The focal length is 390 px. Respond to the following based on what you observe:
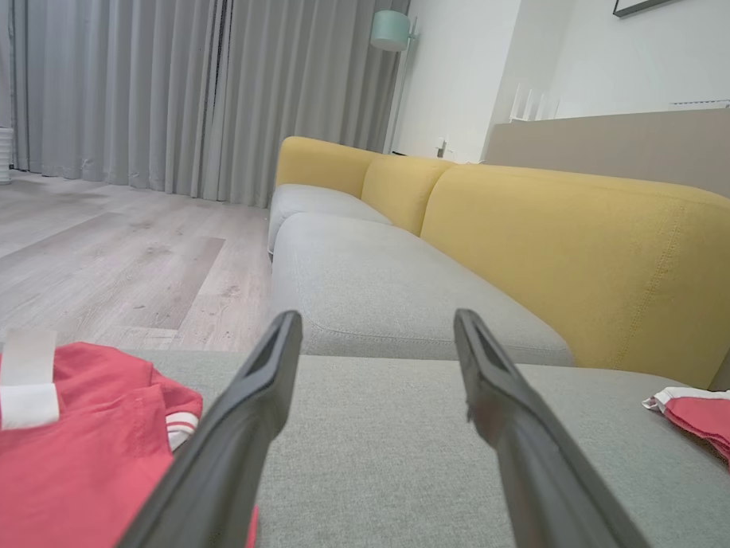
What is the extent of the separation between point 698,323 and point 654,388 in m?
0.277

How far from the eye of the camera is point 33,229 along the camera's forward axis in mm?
1774

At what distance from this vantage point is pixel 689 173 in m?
0.937

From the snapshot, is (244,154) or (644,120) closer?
(644,120)

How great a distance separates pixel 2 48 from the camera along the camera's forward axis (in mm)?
2738

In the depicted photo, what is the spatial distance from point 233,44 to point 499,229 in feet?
9.761

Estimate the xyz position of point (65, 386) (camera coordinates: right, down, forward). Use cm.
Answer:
(-18.5, 7.0, 23.6)

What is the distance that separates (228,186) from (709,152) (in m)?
3.262

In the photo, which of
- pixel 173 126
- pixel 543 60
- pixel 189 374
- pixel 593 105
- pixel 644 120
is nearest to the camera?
pixel 189 374

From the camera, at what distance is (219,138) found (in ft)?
10.858

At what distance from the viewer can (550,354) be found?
0.733 metres

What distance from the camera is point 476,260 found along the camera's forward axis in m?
1.242

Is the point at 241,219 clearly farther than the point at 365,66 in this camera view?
No

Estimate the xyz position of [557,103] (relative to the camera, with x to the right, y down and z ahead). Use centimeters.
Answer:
(90.9, -80.6, 182.7)

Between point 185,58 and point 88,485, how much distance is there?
3640mm

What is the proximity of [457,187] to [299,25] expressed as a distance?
8.374 feet

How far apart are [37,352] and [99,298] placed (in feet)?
4.091

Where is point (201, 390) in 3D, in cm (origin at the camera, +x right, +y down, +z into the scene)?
(-14.1, 10.1, 33.5)

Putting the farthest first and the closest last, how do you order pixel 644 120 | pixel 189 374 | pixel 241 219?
pixel 241 219
pixel 644 120
pixel 189 374

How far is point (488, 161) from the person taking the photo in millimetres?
1866

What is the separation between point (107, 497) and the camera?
0.586ft

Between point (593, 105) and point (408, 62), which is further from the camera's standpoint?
point (408, 62)

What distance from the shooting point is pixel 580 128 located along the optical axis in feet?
4.327
